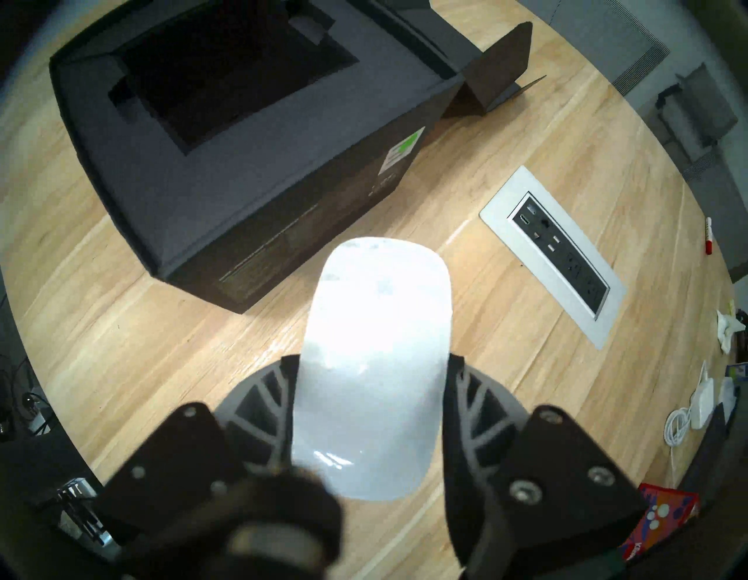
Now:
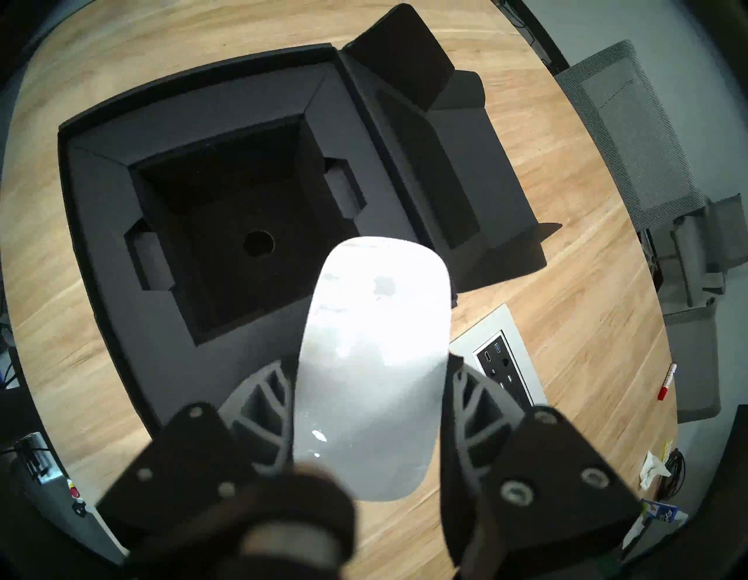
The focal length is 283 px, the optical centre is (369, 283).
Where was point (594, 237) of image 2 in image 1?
[584, 100]
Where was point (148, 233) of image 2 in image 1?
[130, 98]
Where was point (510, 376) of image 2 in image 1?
[556, 237]
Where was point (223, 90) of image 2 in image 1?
out of view
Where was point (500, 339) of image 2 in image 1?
[531, 201]
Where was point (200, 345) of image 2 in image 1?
[189, 152]
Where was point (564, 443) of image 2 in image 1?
on the gripper
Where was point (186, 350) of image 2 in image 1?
[175, 161]
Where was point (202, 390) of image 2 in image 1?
[199, 196]
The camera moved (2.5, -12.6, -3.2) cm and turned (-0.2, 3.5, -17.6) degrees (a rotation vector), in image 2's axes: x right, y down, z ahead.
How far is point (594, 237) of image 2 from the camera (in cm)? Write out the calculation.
Same point in image 1: (584, 100)
Lens distortion: too large to triangulate
Depth by eye ≈ 51.5 cm
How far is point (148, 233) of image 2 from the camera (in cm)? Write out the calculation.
Same point in image 1: (130, 98)
Lens distortion: too large to triangulate
Depth by eye ≈ 16.5 cm
